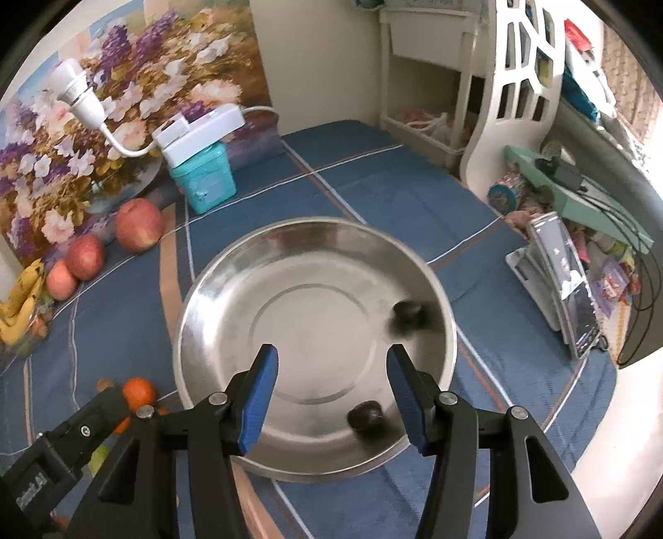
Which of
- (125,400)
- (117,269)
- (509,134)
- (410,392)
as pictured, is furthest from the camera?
(509,134)

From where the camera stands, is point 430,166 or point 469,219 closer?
point 469,219

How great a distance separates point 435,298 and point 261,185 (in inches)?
11.34

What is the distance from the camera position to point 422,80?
44.9cm

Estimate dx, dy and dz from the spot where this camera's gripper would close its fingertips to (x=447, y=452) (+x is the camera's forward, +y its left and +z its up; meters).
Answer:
(-0.078, -0.030, -0.007)

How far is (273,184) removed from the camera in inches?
13.73

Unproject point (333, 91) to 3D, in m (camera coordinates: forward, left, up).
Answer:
(0.416, -0.007, 0.401)

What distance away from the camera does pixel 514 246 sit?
10.37 inches

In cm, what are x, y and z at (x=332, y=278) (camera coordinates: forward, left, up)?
(25.2, -0.2, 0.6)

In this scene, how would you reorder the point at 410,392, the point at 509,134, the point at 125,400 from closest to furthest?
1. the point at 410,392
2. the point at 125,400
3. the point at 509,134

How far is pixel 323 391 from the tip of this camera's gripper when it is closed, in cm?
8.3

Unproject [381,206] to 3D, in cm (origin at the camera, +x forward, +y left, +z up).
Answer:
(30.8, -6.5, 9.9)

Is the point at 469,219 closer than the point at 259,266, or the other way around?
the point at 259,266

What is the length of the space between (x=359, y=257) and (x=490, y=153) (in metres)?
0.311

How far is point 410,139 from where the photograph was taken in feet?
1.459

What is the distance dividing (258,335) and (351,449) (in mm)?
128

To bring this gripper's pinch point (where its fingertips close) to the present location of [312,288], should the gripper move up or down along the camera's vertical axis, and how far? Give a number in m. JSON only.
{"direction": "up", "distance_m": 0.033}

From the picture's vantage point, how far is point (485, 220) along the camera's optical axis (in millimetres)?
289

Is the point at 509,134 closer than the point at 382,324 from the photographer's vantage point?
No

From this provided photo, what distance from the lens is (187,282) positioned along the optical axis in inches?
9.98

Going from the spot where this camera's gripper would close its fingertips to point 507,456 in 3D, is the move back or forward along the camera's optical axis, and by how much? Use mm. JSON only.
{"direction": "back", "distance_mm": 81}

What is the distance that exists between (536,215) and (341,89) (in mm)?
439

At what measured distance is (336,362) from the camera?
0.682 feet

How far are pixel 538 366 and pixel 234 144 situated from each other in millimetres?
506

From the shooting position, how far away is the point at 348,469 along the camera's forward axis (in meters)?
0.132

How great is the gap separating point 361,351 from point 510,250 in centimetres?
23.0

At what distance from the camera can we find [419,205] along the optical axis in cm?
30.6
